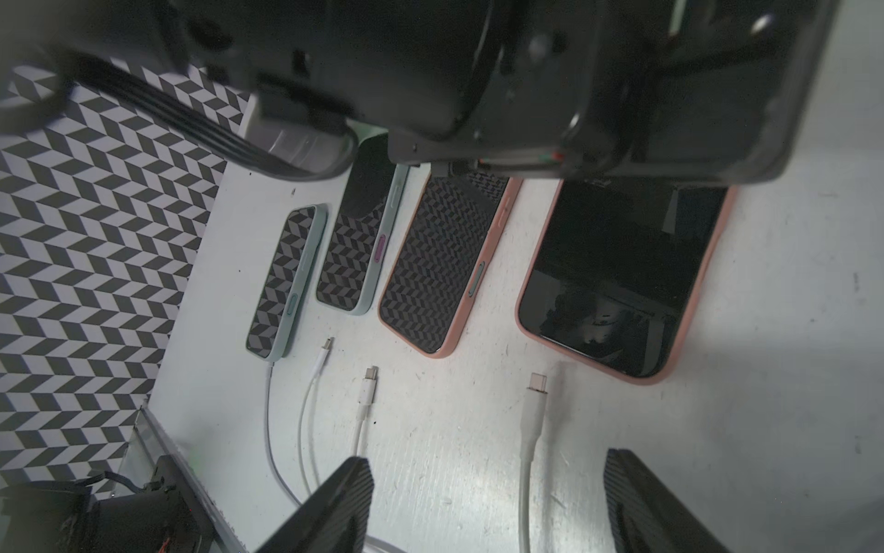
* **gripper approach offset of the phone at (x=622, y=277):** 5.9 cm
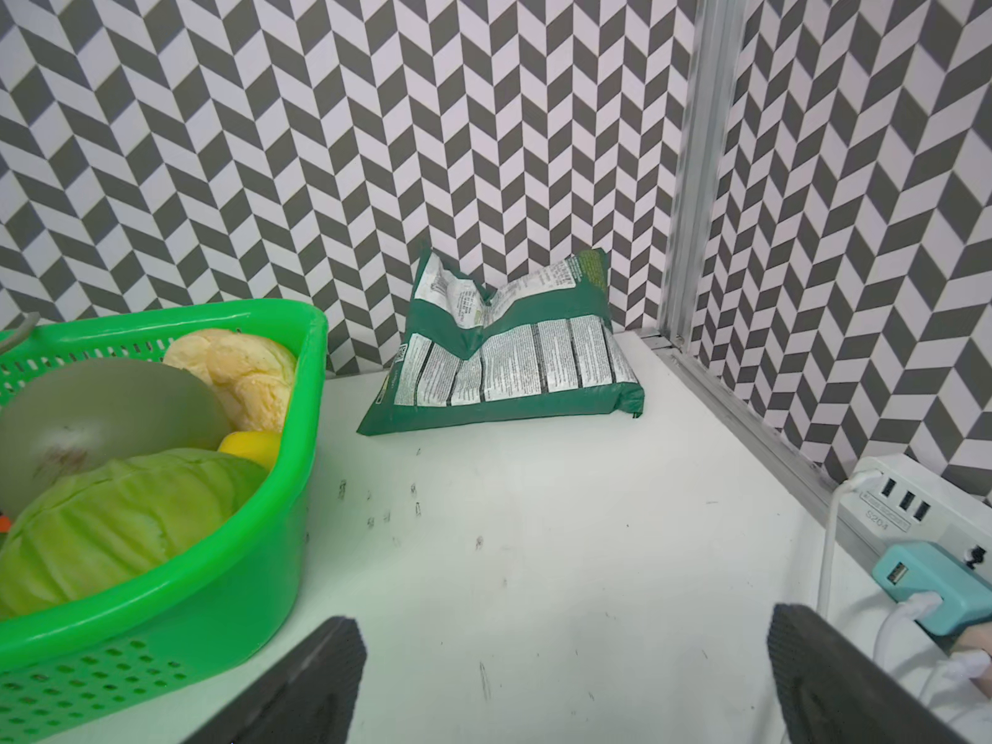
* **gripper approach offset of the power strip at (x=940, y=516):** 12.3 cm
